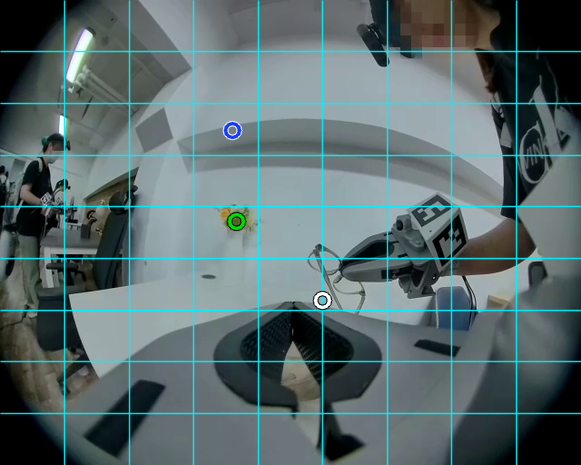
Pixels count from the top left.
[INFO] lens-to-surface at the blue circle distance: 57.0 cm.
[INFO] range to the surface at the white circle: 49.0 cm.
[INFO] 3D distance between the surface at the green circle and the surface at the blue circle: 48.5 cm.
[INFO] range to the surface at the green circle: 51.6 cm.
